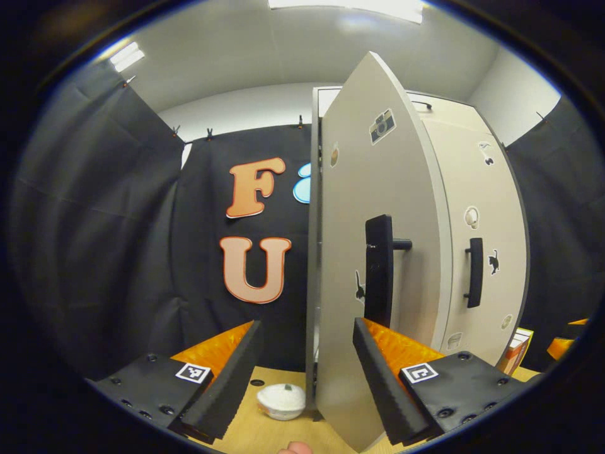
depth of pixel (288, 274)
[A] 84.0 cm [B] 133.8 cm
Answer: A
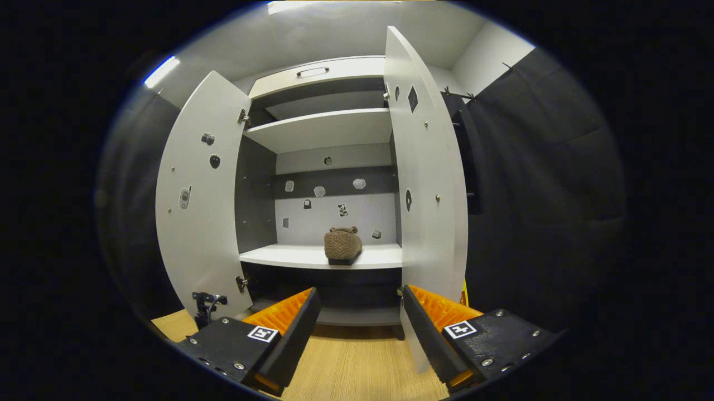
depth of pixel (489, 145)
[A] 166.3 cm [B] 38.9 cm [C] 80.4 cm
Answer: C
